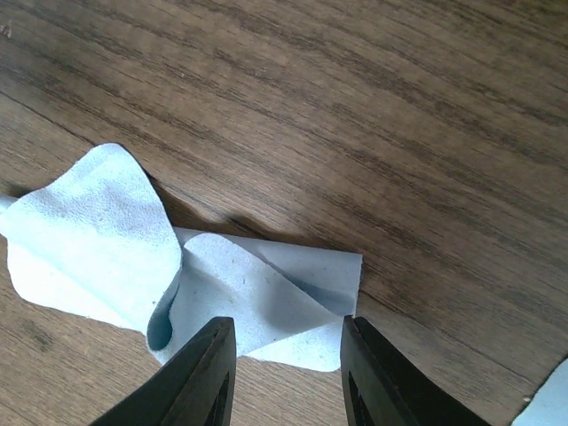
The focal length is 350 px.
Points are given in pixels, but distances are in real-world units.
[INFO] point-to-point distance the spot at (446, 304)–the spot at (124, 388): 13.1 centimeters.
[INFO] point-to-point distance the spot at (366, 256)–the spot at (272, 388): 6.2 centimeters.
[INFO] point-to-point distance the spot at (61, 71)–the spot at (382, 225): 12.1 centimeters.
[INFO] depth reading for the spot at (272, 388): 12.8 centimeters.
